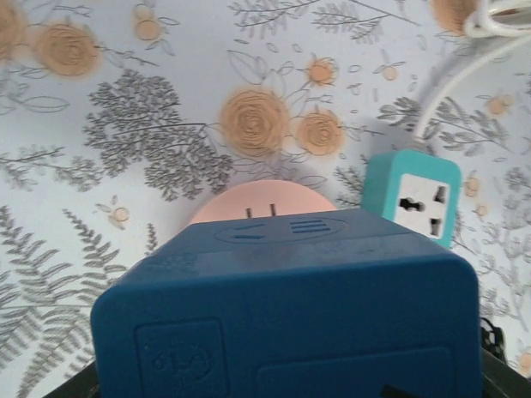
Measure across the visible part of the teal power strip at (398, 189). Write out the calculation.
Real size ≈ 5.7 cm
Opposite edges: (365, 180), (457, 206)
Size in pixels = √((457 − 365)² + (206 − 180)²) = 96 px
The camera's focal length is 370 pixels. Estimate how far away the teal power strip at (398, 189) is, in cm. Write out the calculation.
Depth = focal length × real size / size in pixels = 370 × 5.7 / 96 = 22.0 cm
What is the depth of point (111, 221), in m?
0.20
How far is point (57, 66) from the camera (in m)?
0.19
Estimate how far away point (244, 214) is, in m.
0.19
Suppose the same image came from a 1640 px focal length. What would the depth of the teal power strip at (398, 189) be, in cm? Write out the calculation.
Depth = focal length × real size / size in pixels = 1640 × 5.7 / 96 = 97.4 cm
